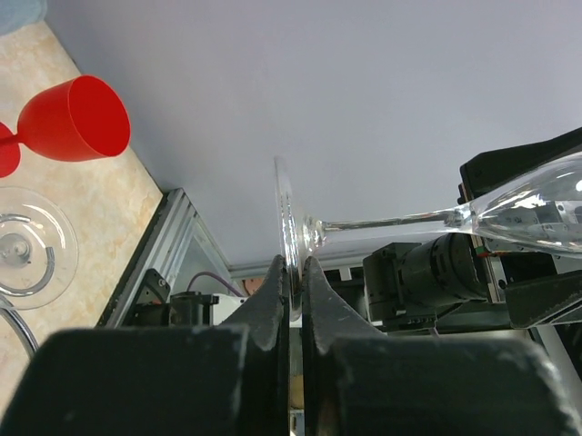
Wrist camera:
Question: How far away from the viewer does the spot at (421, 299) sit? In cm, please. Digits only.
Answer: 29.9

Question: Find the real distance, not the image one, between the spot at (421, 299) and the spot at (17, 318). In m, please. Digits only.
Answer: 0.278

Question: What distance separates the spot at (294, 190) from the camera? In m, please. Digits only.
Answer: 0.780

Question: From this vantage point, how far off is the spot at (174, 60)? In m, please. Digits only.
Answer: 0.605

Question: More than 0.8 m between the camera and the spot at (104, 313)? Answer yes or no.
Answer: no

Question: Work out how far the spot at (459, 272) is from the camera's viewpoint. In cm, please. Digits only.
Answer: 25.2

